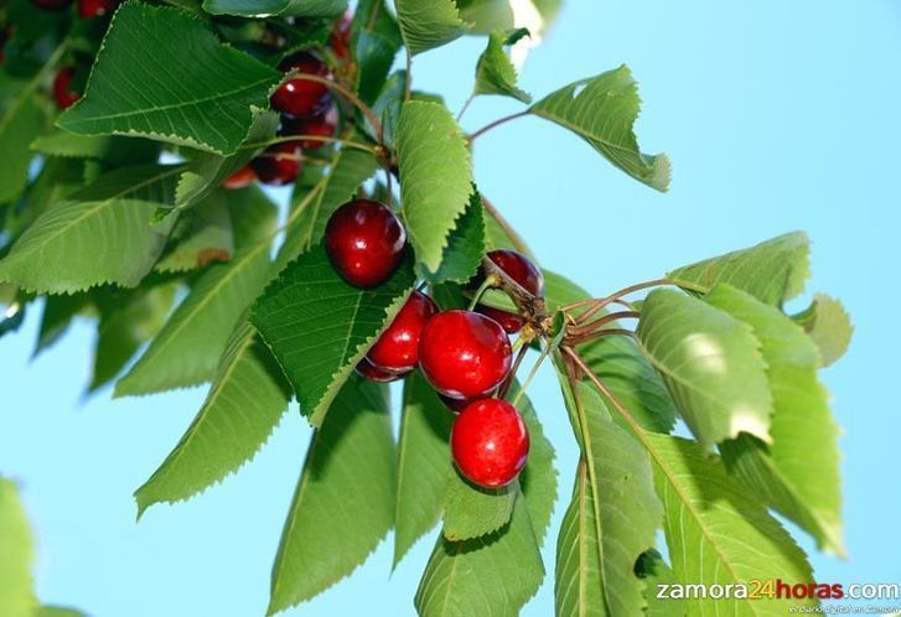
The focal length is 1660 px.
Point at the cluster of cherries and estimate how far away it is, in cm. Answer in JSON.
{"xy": [441, 341], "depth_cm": 42.3}
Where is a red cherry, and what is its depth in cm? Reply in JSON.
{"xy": [464, 354], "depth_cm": 42.0}
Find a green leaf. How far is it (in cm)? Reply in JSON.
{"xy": [790, 425], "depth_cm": 37.5}
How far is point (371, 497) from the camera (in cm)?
52.0
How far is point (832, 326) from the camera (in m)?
0.402
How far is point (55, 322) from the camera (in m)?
0.622
